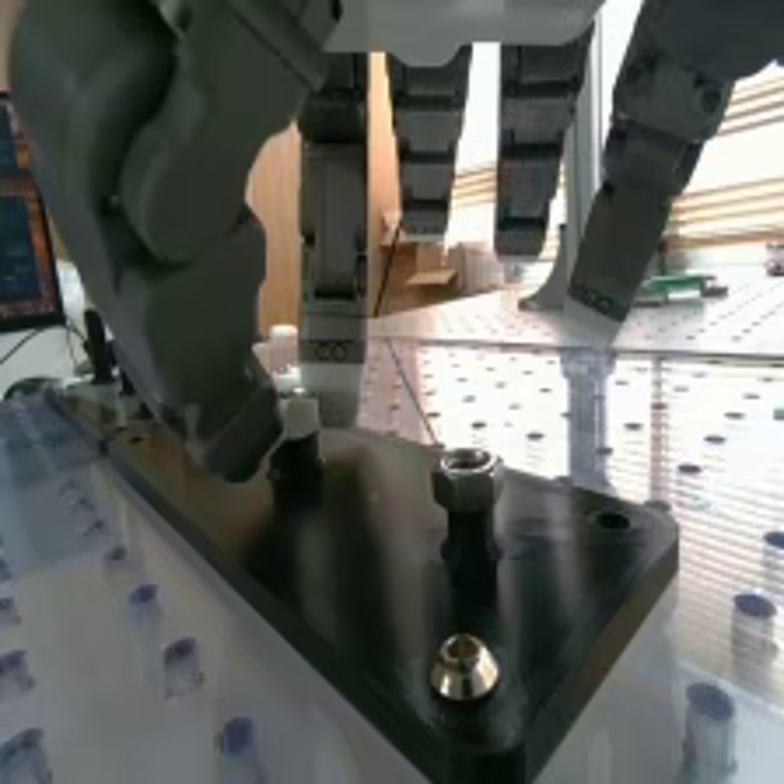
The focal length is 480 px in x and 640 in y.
What's the actual width across the larger nut located at (463, 481)? Give it in cm. Answer in a sentence. -> The real-world width of the larger nut located at (463, 481) is close to 1.3 cm.
Can you tell how far the larger nut located at (463, 481) is from the camera? Give it in cm. Answer in a sentence. -> The larger nut located at (463, 481) is at a depth of 8.9 cm.
